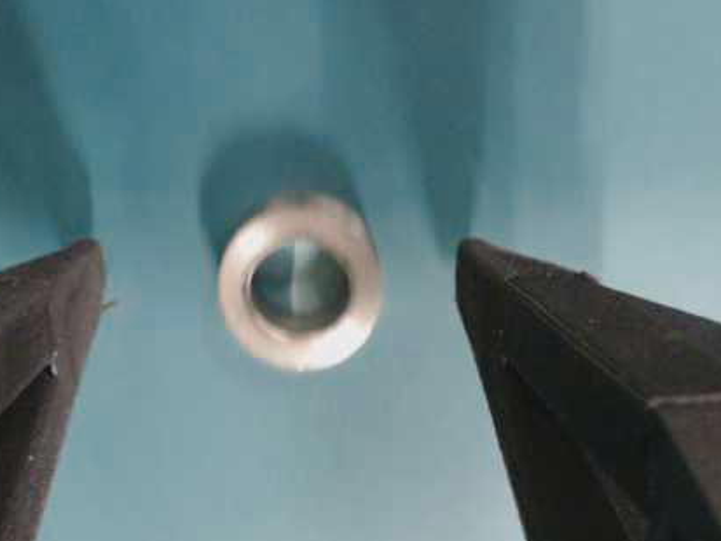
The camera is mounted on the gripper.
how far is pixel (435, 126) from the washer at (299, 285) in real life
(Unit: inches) 1in
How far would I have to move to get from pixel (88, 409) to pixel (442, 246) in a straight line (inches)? 2in
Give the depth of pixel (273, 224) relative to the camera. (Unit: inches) About 5in.
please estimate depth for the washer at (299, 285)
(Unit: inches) About 6in.
